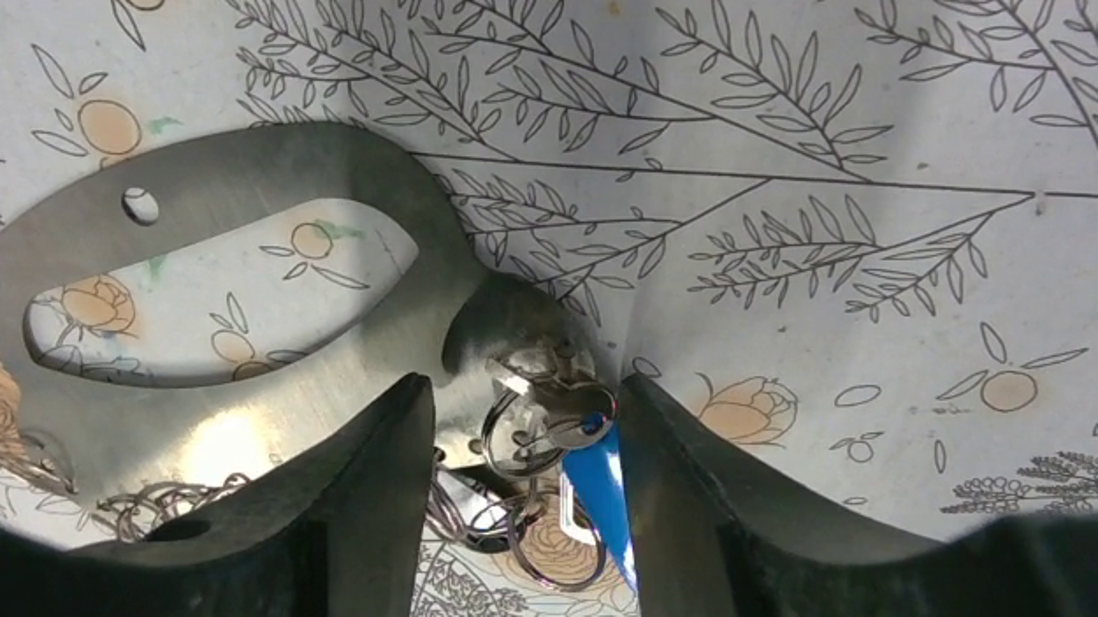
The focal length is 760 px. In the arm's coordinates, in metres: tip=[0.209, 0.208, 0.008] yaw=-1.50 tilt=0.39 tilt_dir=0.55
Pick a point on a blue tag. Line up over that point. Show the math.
Blue tag: pixel (591, 464)
Going straight down, the gripper lands at: (524, 390)
Error right in the image ≈ 0.014 m
Error up in the image ≈ -0.015 m
Image right, in the arm's axes = (cos(yaw), sin(yaw)) = (cos(-1.50), sin(-1.50)) = (0.071, -0.997)
Image up, in the arm's axes = (-sin(yaw), cos(yaw)) = (0.997, 0.071)
Move = error right × image right + error up × image up = 0.014 × (0.071, -0.997) + (-0.015) × (0.997, 0.071) = (-0.014, -0.015) m
New position = tip + move = (0.209, 0.208) + (-0.014, -0.015) = (0.195, 0.193) m
Length of the move = √((-0.014)² + (-0.015)²) = 0.021 m
Lined up already (within 0.02 m)? 0.021 ≥ 0.02, so no
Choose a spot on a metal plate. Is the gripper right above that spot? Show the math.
Metal plate: pixel (130, 436)
Going straight down, the gripper lands at: (524, 390)
Error right in the image ≈ -0.097 m
Error up in the image ≈ -0.028 m
Image right, in the arm's axes = (cos(yaw), sin(yaw)) = (cos(-1.50), sin(-1.50)) = (0.071, -0.997)
Image up, in the arm's axes = (-sin(yaw), cos(yaw)) = (0.997, 0.071)
Move = error right × image right + error up × image up = -0.097 × (0.071, -0.997) + (-0.028) × (0.997, 0.071) = (-0.035, 0.095) m
New position = tip + move = (0.209, 0.208) + (-0.035, 0.095) = (0.174, 0.303) m
Length of the move = √((-0.035)² + 0.095²) = 0.101 m
Lined up (within 0.02 m)? 0.101 ≥ 0.02, so no
